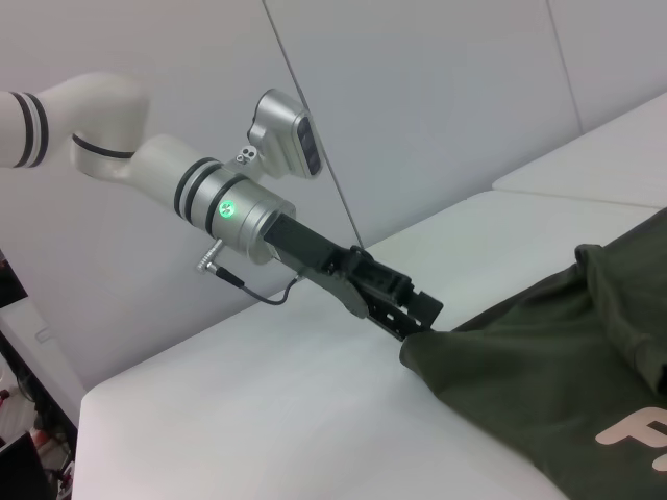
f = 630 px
1. Report the depth value at the surface at <375, 32>. Use centimetres.
82.4 cm
2. How far away does the similar joint at <543, 194> sit from the point where this was shot? Use centimetres.
77.3 cm
3. i need the depth for the surface at <282, 67>
Use centimetres.
79.3 cm
4. Depth reading at the surface at <442, 323>? Use centimetres.
55.9 cm
5. How far away from the viewer does the surface at <648, 257> sit? Use centimetres.
52.3 cm
6. Compare the depth of the surface at <404, 267> and the surface at <502, 472>. Which is farther?
the surface at <404, 267>
7. What distance is the surface at <91, 386> from the camera at? Use centimetres.
78.8 cm
